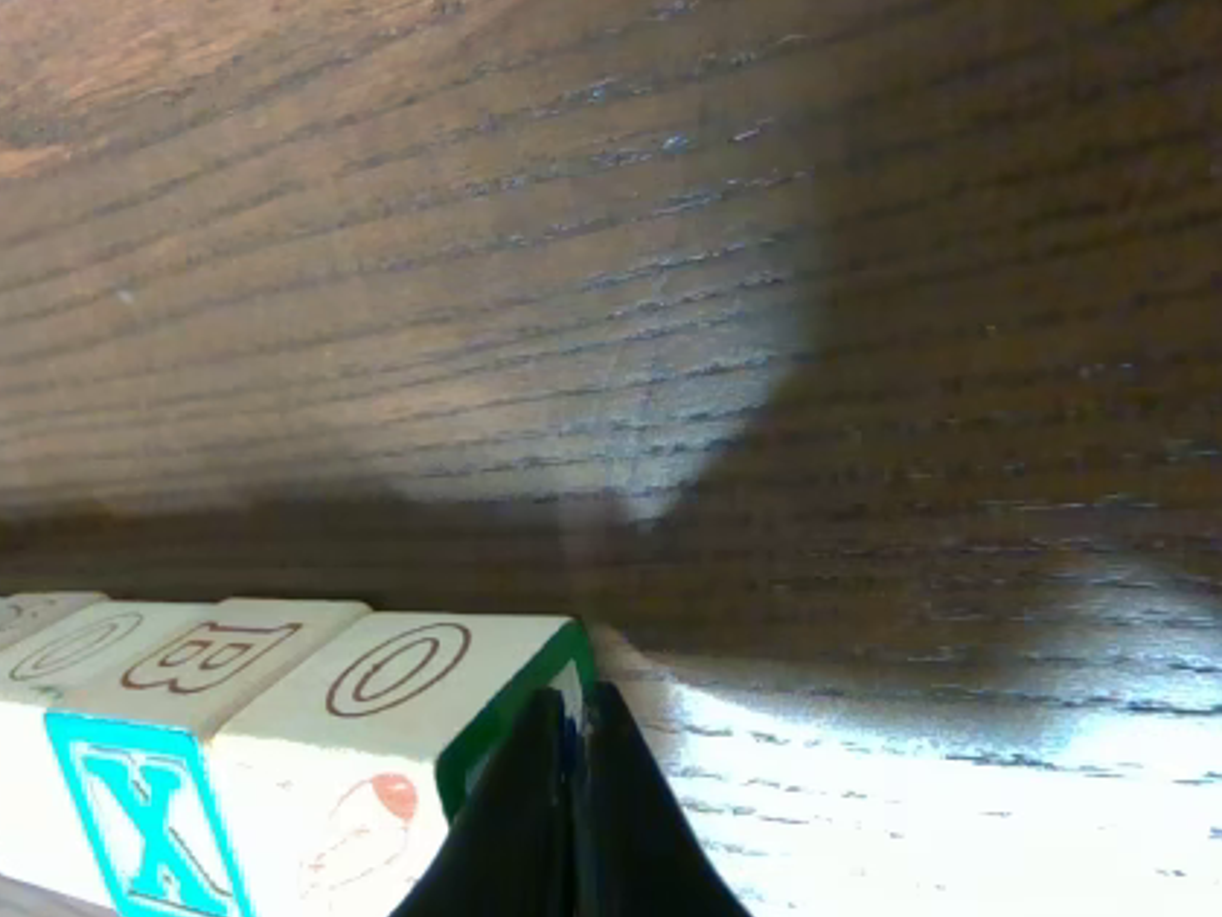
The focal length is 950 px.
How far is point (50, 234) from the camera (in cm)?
13.6
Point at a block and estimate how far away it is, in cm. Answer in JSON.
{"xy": [347, 758], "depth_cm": 8.9}
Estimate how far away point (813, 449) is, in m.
0.089
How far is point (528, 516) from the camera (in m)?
0.108
